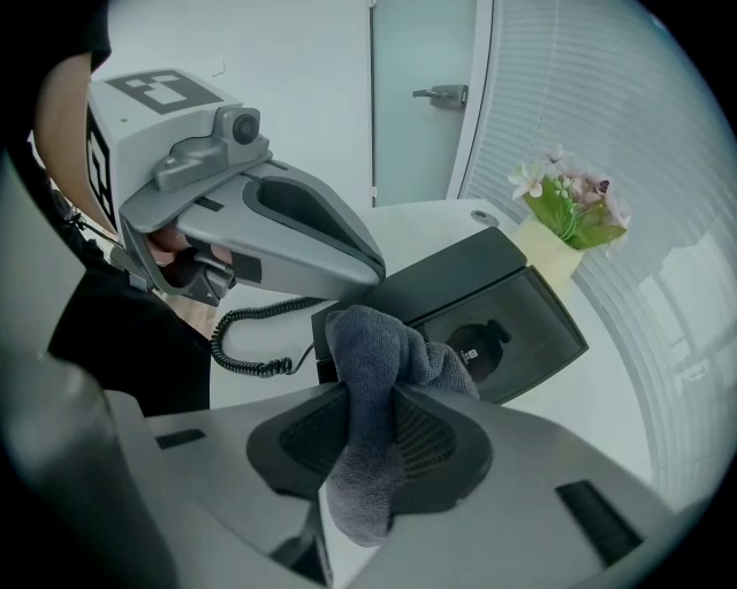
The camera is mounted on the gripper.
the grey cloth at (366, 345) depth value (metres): 0.101
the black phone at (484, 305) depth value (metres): 0.106
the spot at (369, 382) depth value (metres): 0.096
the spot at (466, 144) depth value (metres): 0.365
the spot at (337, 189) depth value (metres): 1.226
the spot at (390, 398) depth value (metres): 0.096
